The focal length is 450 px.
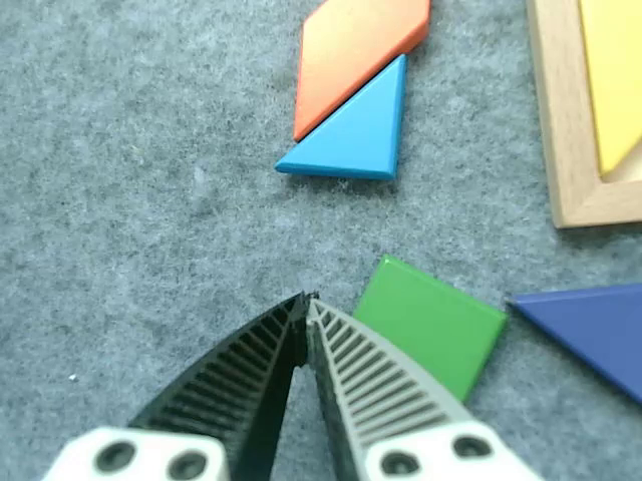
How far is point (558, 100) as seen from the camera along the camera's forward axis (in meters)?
0.116

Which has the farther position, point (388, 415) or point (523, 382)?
point (523, 382)

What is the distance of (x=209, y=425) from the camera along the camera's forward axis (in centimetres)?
8.3

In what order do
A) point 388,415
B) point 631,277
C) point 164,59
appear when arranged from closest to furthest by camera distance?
point 388,415, point 631,277, point 164,59

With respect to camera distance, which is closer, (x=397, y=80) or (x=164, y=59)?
(x=397, y=80)

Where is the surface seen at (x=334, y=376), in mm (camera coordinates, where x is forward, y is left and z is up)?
(94, -3, -28)

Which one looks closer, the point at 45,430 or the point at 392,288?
the point at 392,288

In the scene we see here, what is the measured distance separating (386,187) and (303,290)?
39 mm

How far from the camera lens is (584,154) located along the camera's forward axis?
114mm

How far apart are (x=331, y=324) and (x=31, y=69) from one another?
136mm

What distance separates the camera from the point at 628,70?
113 millimetres

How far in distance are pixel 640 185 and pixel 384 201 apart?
0.208 feet

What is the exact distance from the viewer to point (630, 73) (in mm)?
113

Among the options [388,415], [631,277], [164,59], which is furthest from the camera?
[164,59]

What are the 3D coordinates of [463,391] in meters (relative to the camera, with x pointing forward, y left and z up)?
(0.117, -0.037, -0.039)

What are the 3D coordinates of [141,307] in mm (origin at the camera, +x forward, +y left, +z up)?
(143, 56, -21)

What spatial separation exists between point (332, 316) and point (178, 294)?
53mm

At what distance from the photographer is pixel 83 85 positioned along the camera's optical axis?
0.151 meters

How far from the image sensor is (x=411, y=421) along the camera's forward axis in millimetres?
80

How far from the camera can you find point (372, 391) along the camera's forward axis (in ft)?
0.295

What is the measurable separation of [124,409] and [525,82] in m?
0.153

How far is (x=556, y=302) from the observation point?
114 mm

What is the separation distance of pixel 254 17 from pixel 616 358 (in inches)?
5.44
